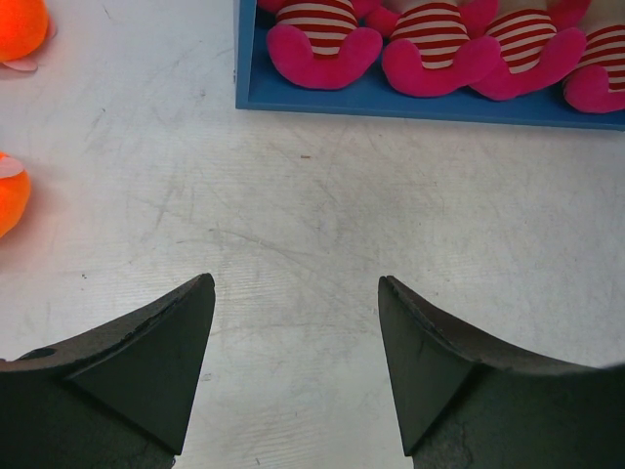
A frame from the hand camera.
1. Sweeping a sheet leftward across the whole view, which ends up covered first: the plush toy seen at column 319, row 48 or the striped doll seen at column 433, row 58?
the striped doll
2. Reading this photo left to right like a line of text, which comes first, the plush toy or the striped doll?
the plush toy
